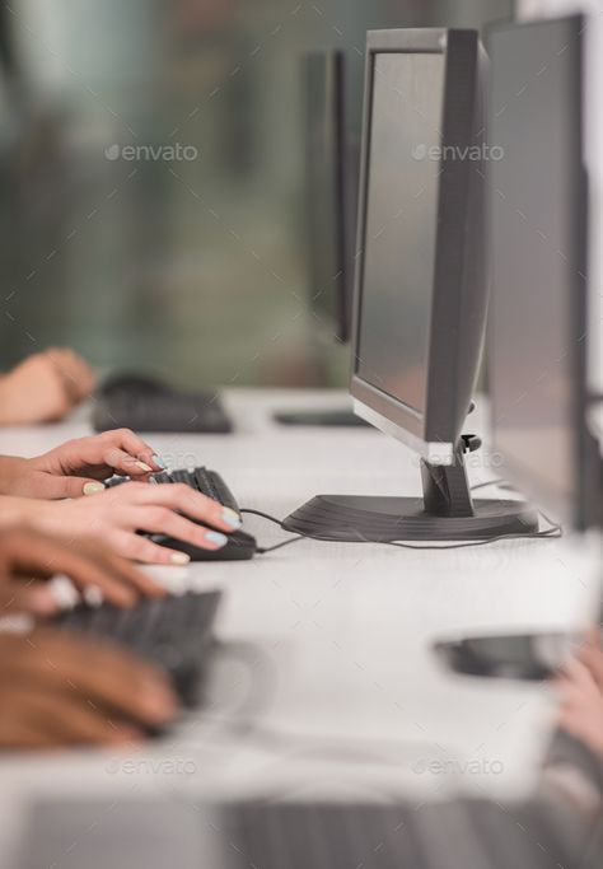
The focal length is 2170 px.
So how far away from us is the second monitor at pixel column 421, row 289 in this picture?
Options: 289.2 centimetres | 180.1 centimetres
180.1 centimetres
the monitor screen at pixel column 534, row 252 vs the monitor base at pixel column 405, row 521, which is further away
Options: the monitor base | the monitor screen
the monitor base
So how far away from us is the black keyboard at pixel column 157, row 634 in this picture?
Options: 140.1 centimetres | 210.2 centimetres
140.1 centimetres
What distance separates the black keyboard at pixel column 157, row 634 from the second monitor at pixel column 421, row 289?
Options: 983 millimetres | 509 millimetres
509 millimetres
